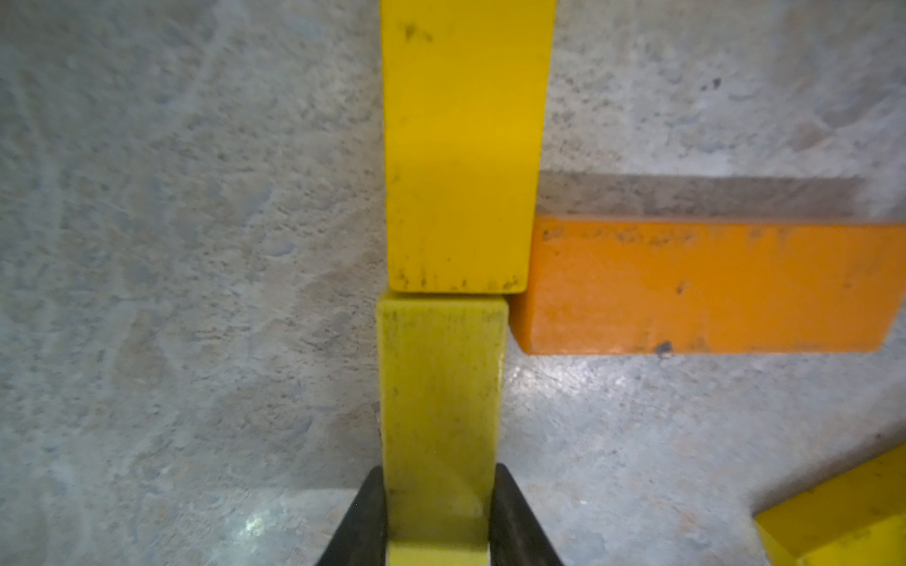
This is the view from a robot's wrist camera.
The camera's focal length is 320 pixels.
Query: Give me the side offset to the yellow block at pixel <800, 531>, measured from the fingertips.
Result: From here, 10.9 cm to the right.
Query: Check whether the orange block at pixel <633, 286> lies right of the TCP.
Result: yes
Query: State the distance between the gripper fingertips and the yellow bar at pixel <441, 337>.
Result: The fingertips are 5.2 cm from the yellow bar at pixel <441, 337>.
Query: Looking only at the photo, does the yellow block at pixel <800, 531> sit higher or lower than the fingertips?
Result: The yellow block at pixel <800, 531> is lower in the photo.
